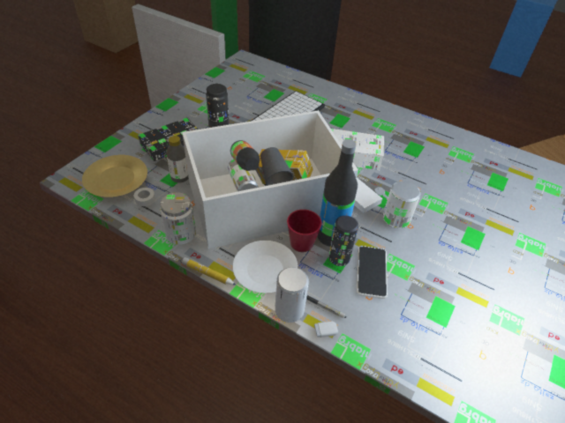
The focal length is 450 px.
The 3D distance between the bottle at 338,192 and the jar at 217,105 comes to 0.6 metres.
The direct distance between the marker at 207,271 and the surface at 92,166 works out to 0.5 metres.
The can at 241,177 appears at a camera distance of 1.1 metres.
The range from the camera to the bottle at 338,192 is 1.0 metres.
Along the camera's viewing axis, the surface at 94,186 is 1.2 metres out.
From where the picture was taken, the marker at 207,271 is about 1.1 metres away.
The camera is separated from the surface at 92,166 by 1.3 metres.
Measured from the camera, the surface at 532,185 is 1.3 metres away.
